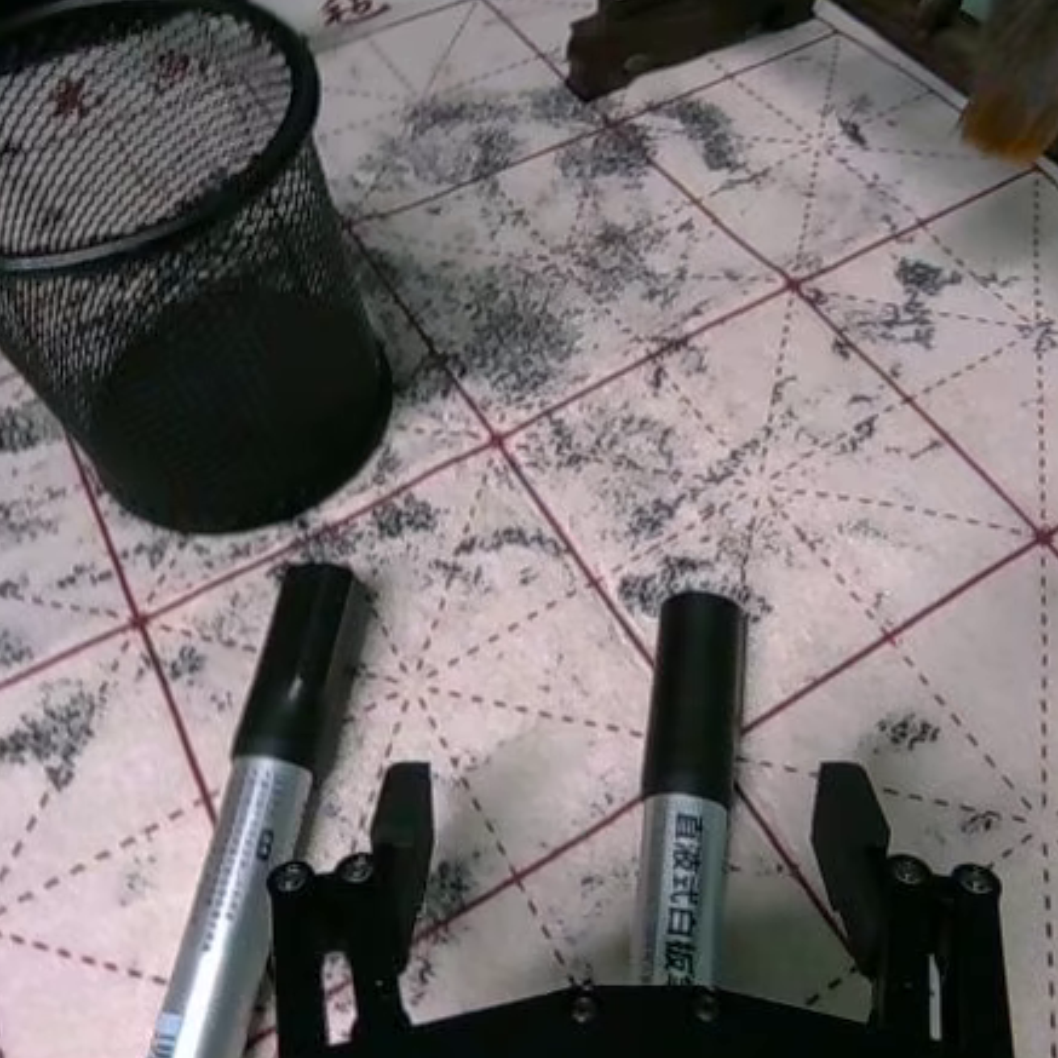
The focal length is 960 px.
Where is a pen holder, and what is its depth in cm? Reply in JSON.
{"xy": [139, 250], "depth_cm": 16.6}
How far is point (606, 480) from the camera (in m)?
0.248
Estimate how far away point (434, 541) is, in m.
0.239
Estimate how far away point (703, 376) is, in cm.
26.4
